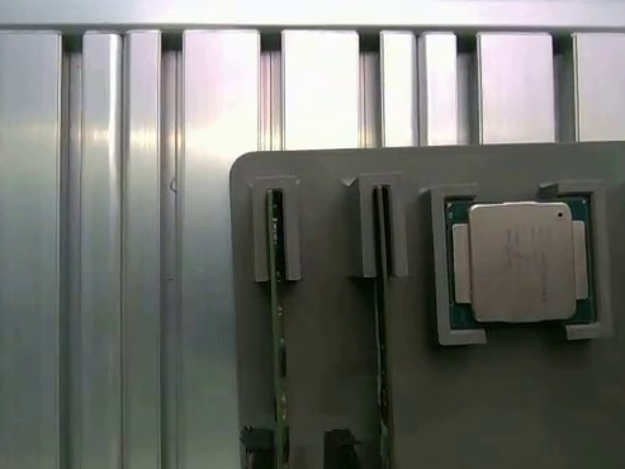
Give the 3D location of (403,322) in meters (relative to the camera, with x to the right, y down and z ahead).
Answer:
(0.034, 0.034, 0.191)

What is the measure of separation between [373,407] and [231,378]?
0.055 metres

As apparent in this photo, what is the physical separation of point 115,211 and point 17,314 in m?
0.056

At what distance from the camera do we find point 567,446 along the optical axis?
19.4 cm

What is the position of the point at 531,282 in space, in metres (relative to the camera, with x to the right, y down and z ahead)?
(0.078, 0.017, 0.183)

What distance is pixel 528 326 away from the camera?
0.195m

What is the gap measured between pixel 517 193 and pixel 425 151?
0.039m

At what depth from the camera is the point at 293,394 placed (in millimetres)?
185

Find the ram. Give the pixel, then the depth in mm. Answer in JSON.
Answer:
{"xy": [279, 327], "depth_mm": 174}

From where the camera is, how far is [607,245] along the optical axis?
18.9 cm

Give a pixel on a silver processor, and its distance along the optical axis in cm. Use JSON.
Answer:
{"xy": [521, 263], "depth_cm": 18.3}

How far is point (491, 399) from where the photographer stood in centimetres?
19.2

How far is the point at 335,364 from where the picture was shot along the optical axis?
0.187 m

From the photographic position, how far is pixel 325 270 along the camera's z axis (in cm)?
19.0

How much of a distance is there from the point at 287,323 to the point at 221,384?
3.5cm

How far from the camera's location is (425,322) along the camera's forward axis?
0.628ft

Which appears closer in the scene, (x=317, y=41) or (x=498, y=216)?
(x=498, y=216)

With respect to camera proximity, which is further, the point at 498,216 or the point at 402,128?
the point at 402,128
